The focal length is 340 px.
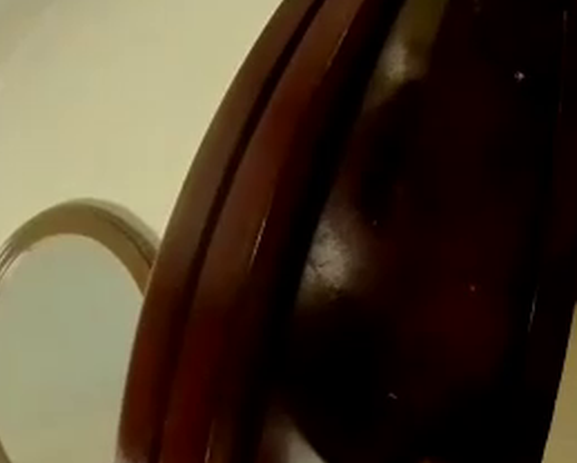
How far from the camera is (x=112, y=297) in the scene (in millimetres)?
750

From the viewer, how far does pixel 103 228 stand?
2.632ft

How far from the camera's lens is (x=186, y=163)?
79.4 cm

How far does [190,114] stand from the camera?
2.734 ft

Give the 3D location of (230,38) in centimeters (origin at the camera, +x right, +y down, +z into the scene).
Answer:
(-16.5, -48.4, 88.0)

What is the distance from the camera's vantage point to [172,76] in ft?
2.91

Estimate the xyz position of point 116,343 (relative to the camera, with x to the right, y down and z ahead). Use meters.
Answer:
(-0.379, 0.218, 0.717)

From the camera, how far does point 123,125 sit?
34.76 inches

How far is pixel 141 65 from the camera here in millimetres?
934

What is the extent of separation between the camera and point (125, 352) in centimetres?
70.5

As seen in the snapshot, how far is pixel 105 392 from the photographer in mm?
695
